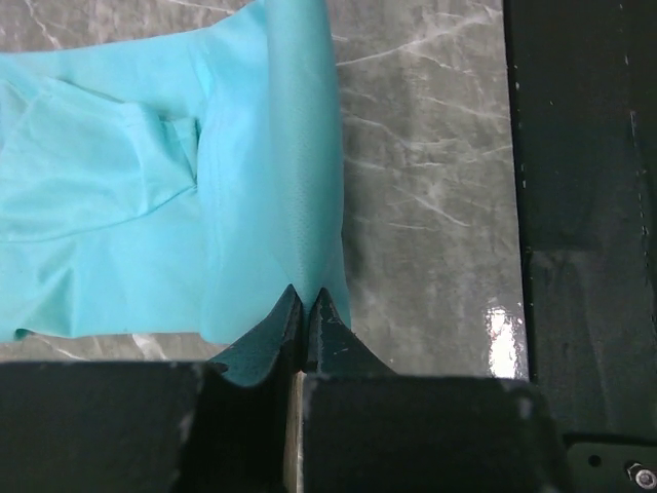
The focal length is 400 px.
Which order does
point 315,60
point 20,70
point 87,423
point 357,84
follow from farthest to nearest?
point 20,70 > point 357,84 > point 315,60 > point 87,423

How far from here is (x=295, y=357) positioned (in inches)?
3.39

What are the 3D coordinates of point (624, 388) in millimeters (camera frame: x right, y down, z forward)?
(169, 79, 225)

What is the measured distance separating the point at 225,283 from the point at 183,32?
7.92 inches

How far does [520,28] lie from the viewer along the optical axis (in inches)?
10.12

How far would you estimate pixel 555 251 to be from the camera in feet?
0.789

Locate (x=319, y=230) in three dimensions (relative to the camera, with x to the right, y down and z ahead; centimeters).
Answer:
(-0.3, -0.7, 14.3)

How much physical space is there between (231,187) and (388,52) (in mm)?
142

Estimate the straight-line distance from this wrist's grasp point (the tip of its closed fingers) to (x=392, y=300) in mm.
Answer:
121

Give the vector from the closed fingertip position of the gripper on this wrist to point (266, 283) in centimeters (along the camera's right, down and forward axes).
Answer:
(-3.3, 0.4, 10.7)

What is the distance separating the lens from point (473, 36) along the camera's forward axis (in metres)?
0.264

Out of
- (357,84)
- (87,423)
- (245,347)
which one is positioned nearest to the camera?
(87,423)

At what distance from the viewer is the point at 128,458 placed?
0.096 feet

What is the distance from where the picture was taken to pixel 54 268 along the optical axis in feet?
0.942

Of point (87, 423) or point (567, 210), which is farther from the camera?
point (567, 210)

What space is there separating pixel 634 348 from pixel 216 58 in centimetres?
32.4

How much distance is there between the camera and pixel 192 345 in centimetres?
28.6

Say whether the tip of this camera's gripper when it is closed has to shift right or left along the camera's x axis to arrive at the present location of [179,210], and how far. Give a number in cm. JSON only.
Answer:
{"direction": "left", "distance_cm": 9.8}

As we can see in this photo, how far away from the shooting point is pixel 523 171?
0.249m

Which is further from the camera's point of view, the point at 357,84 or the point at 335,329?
the point at 357,84

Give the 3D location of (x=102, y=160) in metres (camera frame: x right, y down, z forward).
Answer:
(-0.164, -0.064, 0.291)

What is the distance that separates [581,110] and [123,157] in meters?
0.307

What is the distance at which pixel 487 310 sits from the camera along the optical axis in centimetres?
24.7

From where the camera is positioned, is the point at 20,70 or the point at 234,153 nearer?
the point at 234,153

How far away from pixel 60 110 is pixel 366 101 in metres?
0.233

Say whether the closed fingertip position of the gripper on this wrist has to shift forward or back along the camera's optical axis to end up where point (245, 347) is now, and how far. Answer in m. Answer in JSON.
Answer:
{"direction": "back", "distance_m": 0.061}

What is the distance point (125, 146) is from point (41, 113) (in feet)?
0.265
